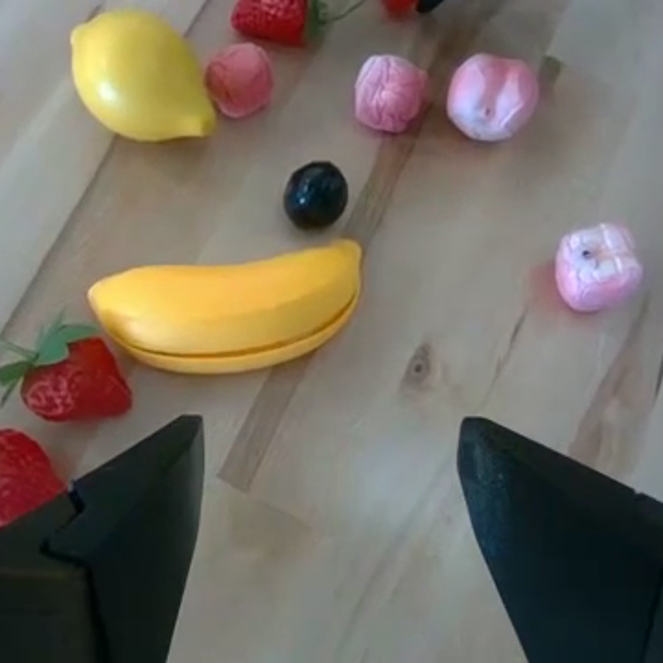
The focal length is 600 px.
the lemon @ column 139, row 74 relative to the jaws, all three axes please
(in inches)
2.3 in left, 2.8 in up, 5.1 in forward

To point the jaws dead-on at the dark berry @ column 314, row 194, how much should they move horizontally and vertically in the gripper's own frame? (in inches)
0.1 in right, 1.2 in up

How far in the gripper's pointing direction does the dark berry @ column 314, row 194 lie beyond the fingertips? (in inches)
4.8 in

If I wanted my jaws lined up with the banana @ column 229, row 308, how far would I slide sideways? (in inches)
1.0 in left

